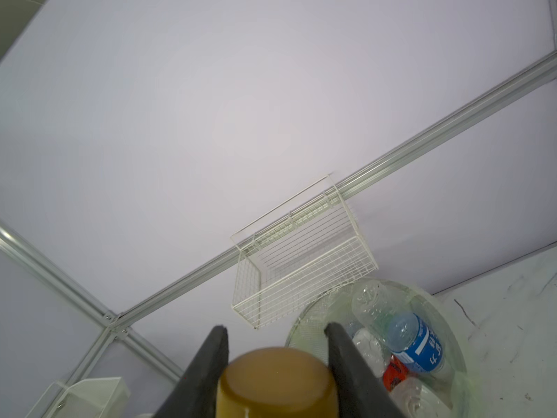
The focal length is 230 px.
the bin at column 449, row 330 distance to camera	11.8 inches
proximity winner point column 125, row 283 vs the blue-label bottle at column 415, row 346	The blue-label bottle at column 415, row 346
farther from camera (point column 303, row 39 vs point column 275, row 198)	Point column 275, row 198
